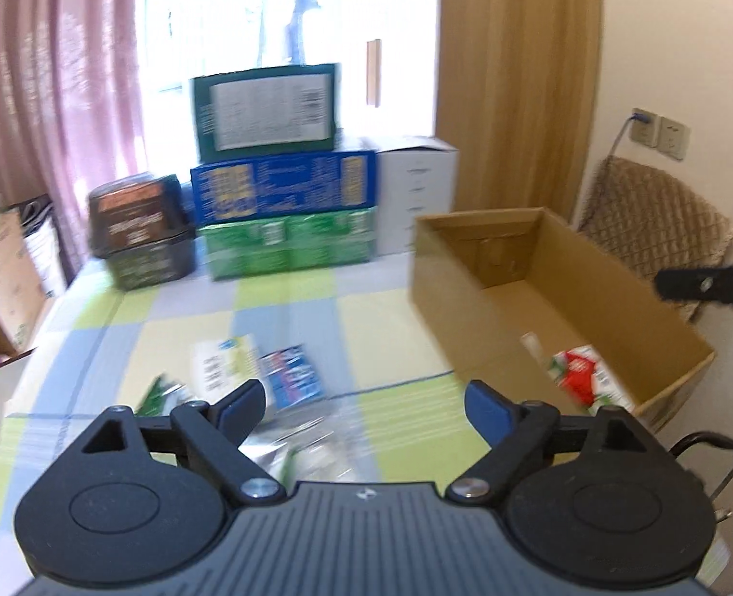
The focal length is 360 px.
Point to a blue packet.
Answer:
(291, 376)

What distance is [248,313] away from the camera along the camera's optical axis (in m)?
0.48

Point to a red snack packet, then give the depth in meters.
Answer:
(578, 376), 0.324 meters

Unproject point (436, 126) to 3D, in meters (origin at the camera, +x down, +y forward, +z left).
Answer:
(-0.358, 0.679, -0.147)

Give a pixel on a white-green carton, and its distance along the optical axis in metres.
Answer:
[219,361], 0.363 metres

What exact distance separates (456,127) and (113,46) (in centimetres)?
135.3

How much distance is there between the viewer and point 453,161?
54.0 centimetres

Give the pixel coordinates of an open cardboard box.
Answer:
(474,289)

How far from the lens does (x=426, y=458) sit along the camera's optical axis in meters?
0.31

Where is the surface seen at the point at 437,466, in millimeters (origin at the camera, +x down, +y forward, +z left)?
(157, 307, -66)

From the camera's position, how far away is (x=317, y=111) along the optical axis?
0.43 m

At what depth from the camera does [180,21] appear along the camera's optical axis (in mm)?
1062

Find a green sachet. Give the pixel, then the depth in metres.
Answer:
(156, 395), 0.315 metres

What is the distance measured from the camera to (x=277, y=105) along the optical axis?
16.45 inches

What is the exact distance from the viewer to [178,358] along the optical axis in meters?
0.41

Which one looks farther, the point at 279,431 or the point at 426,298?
the point at 426,298

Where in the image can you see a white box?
(417, 193)

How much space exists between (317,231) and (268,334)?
17.6cm

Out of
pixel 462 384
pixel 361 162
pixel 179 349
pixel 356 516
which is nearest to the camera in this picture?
pixel 356 516

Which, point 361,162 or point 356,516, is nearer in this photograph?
point 356,516

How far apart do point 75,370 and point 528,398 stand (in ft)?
1.77

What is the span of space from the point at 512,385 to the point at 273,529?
0.27 meters

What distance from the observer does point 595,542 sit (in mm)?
39
